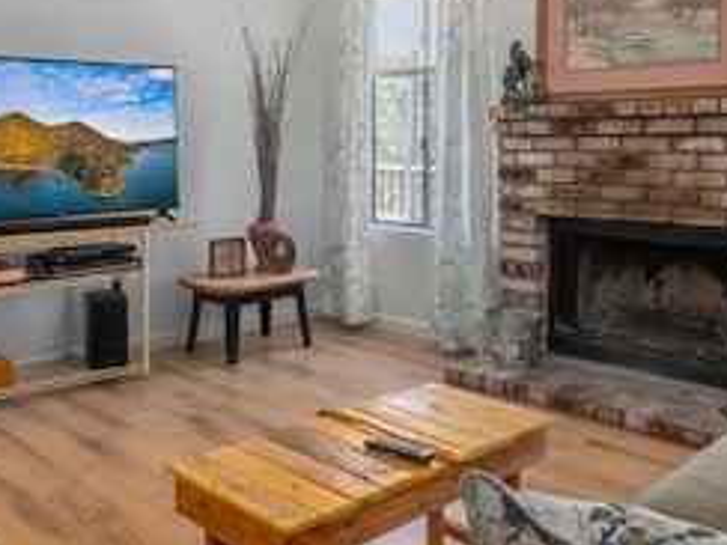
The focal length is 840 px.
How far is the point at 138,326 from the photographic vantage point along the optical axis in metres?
4.44

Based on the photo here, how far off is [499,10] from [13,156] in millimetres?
2551

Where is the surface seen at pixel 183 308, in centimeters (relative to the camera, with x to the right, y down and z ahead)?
(-102, 18, 475)

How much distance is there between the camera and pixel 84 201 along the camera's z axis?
395 centimetres

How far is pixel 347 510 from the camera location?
1800 millimetres

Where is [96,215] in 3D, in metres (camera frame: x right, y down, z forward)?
(-1.31, -0.29, 4.02)

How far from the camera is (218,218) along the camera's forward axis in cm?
485

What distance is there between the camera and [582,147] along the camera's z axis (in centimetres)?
397

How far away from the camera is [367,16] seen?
4901 mm

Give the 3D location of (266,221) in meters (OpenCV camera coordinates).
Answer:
(-0.55, -0.30, 4.70)

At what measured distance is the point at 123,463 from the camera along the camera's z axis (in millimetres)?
3086

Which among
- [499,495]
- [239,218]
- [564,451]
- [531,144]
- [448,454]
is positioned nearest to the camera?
[499,495]

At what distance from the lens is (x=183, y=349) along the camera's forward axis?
15.1ft

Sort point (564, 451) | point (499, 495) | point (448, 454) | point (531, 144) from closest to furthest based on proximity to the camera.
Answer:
point (499, 495), point (448, 454), point (564, 451), point (531, 144)

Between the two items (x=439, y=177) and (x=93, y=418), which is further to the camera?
(x=439, y=177)

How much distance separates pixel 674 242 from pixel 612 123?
1.95 feet

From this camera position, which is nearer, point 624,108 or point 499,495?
point 499,495

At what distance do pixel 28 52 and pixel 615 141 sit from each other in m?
2.82

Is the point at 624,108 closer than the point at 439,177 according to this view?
Yes

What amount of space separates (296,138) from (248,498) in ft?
11.9

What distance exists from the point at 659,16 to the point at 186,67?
2474mm

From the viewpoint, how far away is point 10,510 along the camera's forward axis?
2.71 meters

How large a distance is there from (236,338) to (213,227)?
2.78ft
